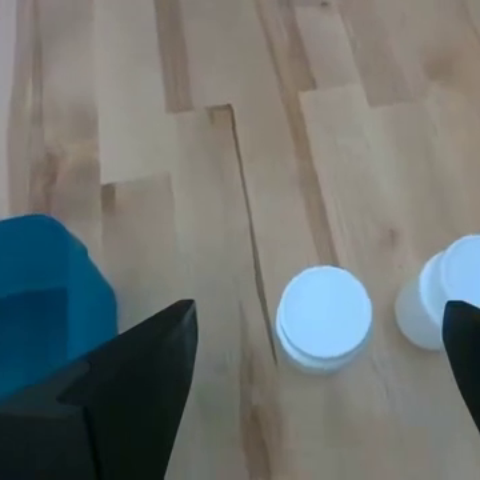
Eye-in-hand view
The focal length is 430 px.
> Tell me the sideways offset of the round cap seen at (x=326, y=304) relative to the end effector. I need it in centimetres.
right: 0.6 cm
> Would the hand remain short of the round cap seen at (x=326, y=304) following a 9 cm forward move along its axis?
no
